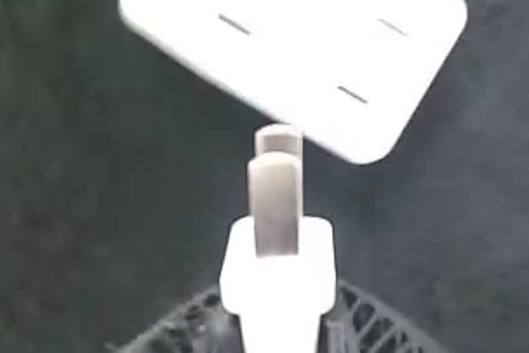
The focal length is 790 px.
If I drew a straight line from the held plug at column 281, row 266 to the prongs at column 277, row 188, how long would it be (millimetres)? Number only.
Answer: 12
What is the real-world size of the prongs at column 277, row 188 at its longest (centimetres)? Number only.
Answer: 1.9
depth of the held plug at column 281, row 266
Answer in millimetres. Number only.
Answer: 114
